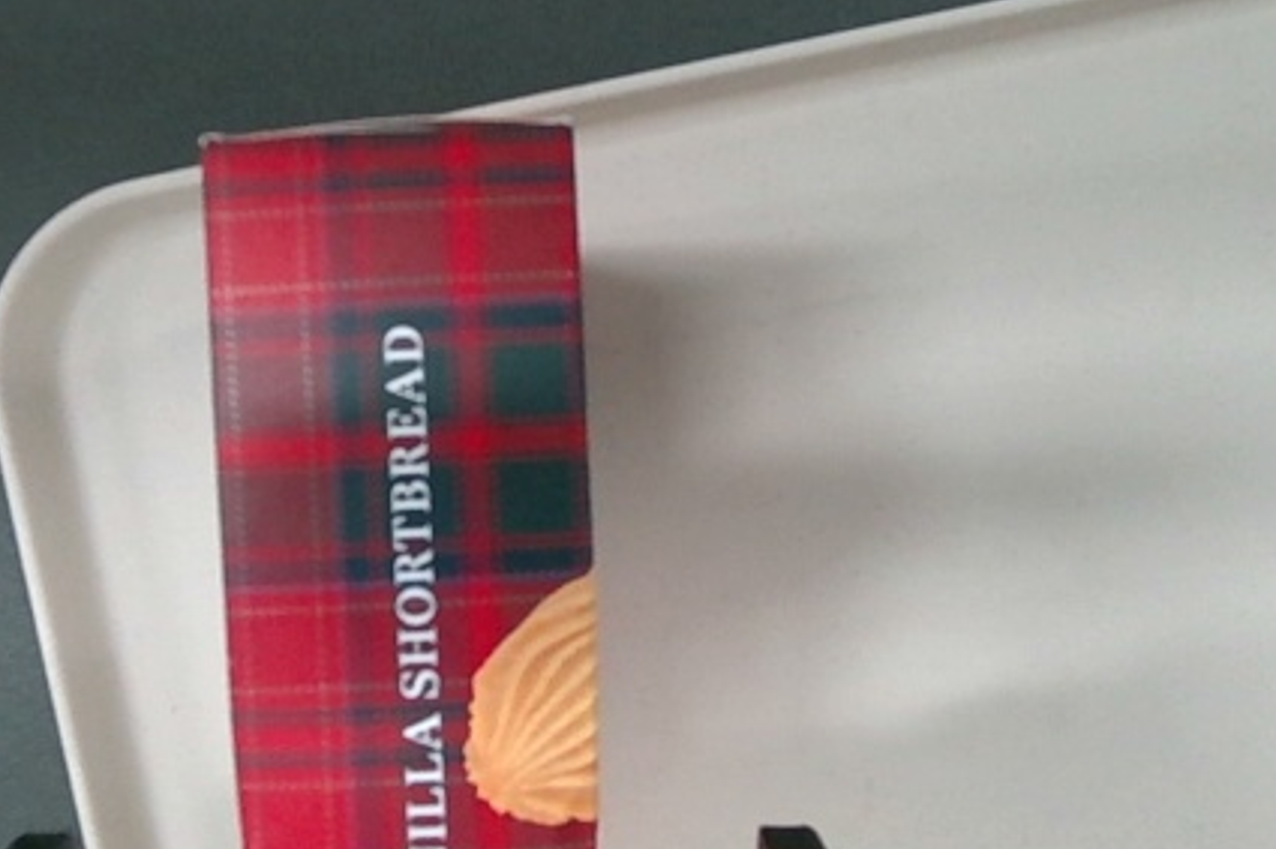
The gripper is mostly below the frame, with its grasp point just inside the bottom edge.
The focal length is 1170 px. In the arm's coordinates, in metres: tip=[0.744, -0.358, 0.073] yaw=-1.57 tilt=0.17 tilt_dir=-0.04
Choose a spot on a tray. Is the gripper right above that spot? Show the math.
Tray: pixel (1028, 514)
Going straight down, the gripper lands at: (411, 838)
Offset right in the picture ≈ 0.119 m
Offset up in the picture ≈ 0.042 m
Picture right, in the arm's axes = (cos(yaw), sin(yaw)) = (cos(-1.57), sin(-1.57)) = (0.001, -1.000)
Picture up, in the arm's axes = (-sin(yaw), cos(yaw)) = (1.000, 0.001)
Move = offset right · picture right + offset up · picture up = 0.119 · (0.001, -1.000) + 0.042 · (1.000, 0.001) = (0.042, -0.119) m
Goal = tip + move = (0.744, -0.358) + (0.042, -0.119) = (0.786, -0.477) m
Length of the move = √(0.042² + (-0.119)²) = 0.126 m
Lined up (within 0.02 m)? 0.126 ≥ 0.02, so no
